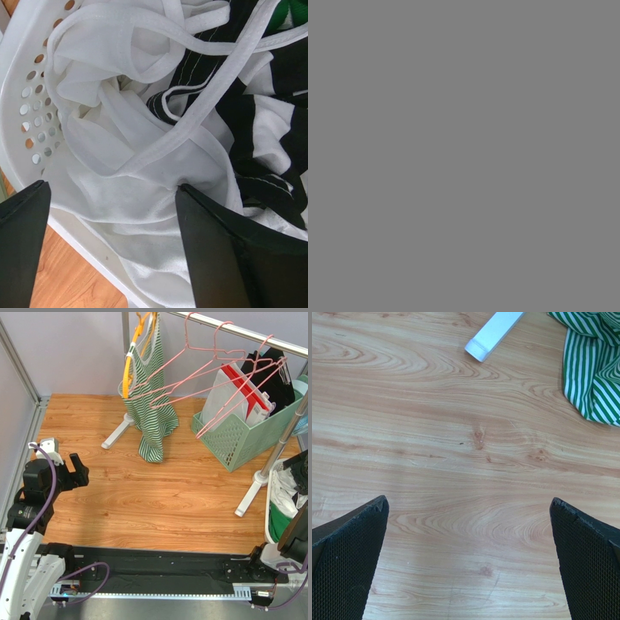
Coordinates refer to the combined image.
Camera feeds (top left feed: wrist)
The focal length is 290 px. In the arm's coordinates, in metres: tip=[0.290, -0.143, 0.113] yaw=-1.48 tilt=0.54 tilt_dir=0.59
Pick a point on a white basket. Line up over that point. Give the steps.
White basket: pixel (14, 107)
Where the gripper would land: (114, 182)
Offset right in the image: about -0.069 m
Offset up in the image: about 0.031 m
Image right, in the arm's axes = (cos(yaw), sin(yaw)) = (cos(-1.48), sin(-1.48)) = (0.091, -0.996)
Image up, in the arm's axes = (-sin(yaw), cos(yaw)) = (0.996, 0.091)
Move = offset right * image right + offset up * image up = -0.069 * (0.091, -0.996) + 0.031 * (0.996, 0.091) = (0.025, 0.072) m
Goal = tip + move = (0.290, -0.143) + (0.025, 0.072) = (0.315, -0.071) m
Distance to move = sqrt(0.025^2 + 0.072^2) = 0.076 m
Lined up to begin with (within 0.02 m)? 0.076 >= 0.02, so no
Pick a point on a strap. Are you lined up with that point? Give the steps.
Strap: pixel (206, 46)
Where the gripper would land: (114, 182)
Offset right in the image: about 0.039 m
Offset up in the image: about 0.068 m
Image right, in the arm's axes = (cos(yaw), sin(yaw)) = (cos(-1.48), sin(-1.48)) = (0.091, -0.996)
Image up, in the arm's axes = (-sin(yaw), cos(yaw)) = (0.996, 0.091)
Move = offset right * image right + offset up * image up = 0.039 * (0.091, -0.996) + 0.068 * (0.996, 0.091) = (0.071, -0.033) m
Goal = tip + move = (0.290, -0.143) + (0.071, -0.033) = (0.361, -0.176) m
Distance to move = sqrt(0.071^2 + (-0.033)^2) = 0.078 m
Lined up (within 0.02 m)? 0.078 >= 0.02, so no
